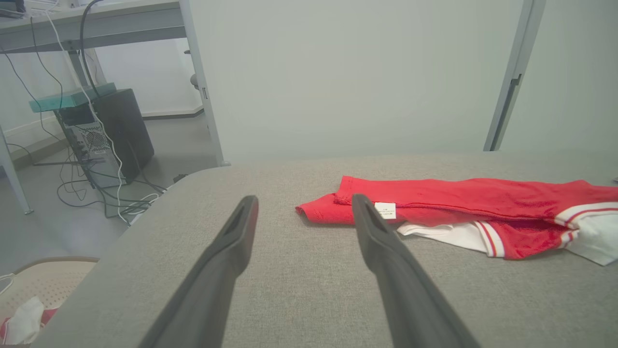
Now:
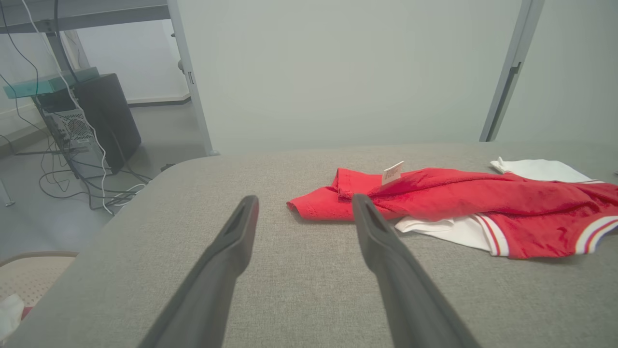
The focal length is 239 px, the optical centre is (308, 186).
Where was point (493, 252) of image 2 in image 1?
[490, 253]
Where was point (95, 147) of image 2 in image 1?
[112, 158]
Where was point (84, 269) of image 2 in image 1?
[110, 268]
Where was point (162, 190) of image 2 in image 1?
[179, 197]
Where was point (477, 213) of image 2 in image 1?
[475, 218]
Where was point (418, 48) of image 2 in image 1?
[420, 62]
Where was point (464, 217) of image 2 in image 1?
[463, 222]
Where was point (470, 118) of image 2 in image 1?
[473, 128]
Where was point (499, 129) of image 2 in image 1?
[503, 139]
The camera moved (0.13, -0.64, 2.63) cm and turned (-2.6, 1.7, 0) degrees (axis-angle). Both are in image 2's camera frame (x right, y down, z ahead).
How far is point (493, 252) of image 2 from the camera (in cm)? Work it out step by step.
In image 1: (490, 253)
Lens distortion: small
Without the rotation = (490, 253) rotated by (2.6, -1.7, 0) degrees = (477, 240)
Shift in x = 477 - 493 = -16 px
Pixels from centre = 477 - 308 = 169 px
Depth = (focal length * move right - pixels from centre * move ahead) / shift = (239 * 0.13 - 169 * 2.63) / (-16) = (31.07 - 444.47) / (-16) = -413.4 / (-16) = 25.8 cm
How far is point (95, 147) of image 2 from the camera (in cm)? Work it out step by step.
In image 1: (112, 158)
Lens distortion: too large to triangulate
Estimated depth ~ 114.6 cm
